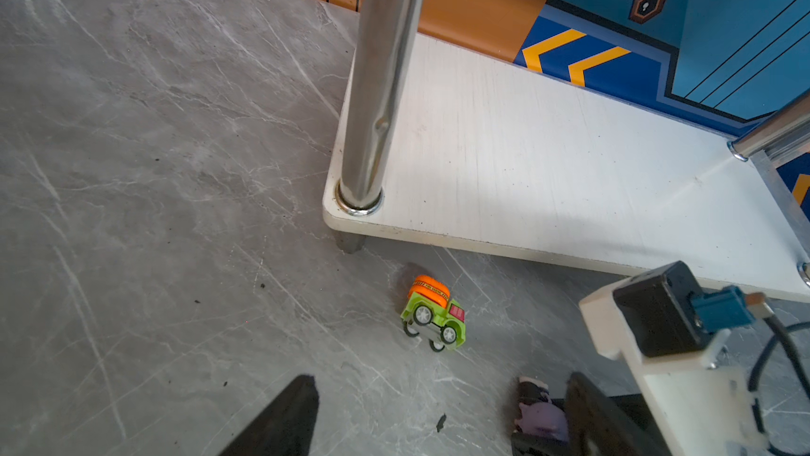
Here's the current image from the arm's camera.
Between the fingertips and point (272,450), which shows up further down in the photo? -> Point (272,450).
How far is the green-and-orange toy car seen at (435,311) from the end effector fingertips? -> 133 mm.
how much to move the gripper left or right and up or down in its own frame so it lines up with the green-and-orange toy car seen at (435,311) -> 2 mm to the left, 74 mm down.
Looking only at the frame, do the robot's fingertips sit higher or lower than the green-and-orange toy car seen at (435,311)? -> Lower.
